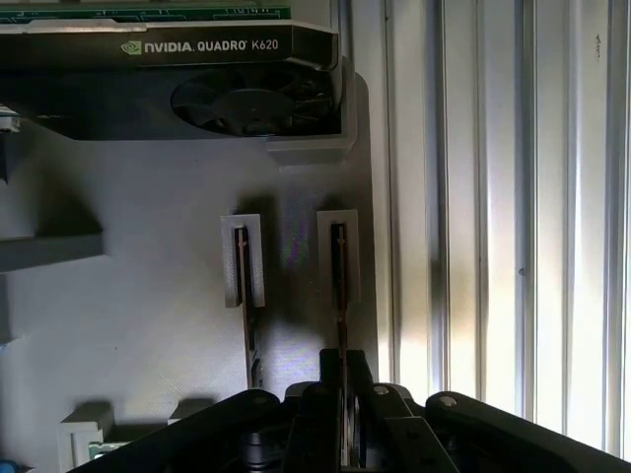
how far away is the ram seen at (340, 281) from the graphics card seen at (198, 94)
0.095 m
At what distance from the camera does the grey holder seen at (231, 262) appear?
0.146 m
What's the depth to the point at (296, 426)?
0.093 m
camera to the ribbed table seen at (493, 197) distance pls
0.169 m
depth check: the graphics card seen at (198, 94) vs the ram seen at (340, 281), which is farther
the ram
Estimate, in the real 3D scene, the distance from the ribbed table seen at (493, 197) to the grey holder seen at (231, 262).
0.115 m
